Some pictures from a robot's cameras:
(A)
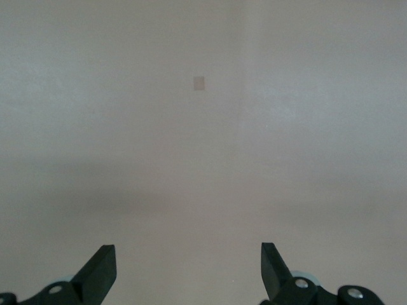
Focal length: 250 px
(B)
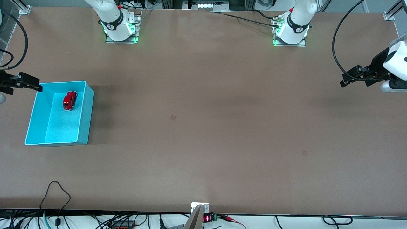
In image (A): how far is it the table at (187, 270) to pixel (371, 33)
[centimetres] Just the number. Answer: 68.6
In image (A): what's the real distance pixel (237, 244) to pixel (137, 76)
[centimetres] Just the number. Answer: 44.4
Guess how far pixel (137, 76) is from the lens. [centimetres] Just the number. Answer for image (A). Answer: 52.3
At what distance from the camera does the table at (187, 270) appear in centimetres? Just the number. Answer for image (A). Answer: 59.0
